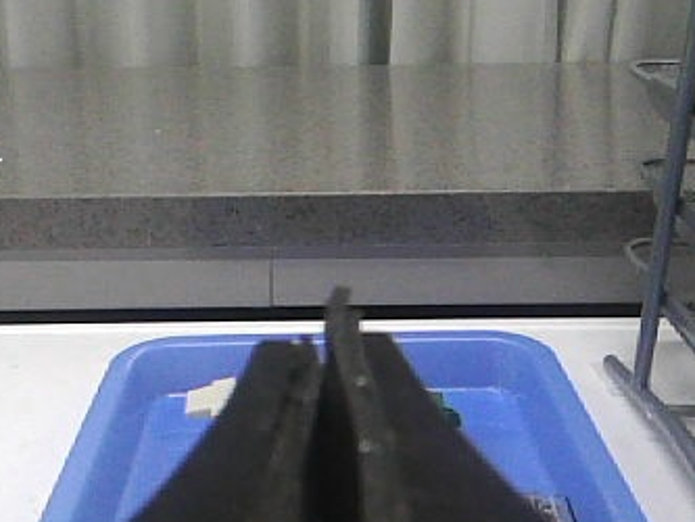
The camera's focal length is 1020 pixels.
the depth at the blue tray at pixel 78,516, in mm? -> 471mm
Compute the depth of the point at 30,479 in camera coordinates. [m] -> 0.551m
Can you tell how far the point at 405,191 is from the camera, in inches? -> 28.7in
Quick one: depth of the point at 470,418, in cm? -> 60.0cm
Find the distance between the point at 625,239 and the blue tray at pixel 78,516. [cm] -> 43.3cm
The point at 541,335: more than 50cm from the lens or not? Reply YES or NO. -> YES
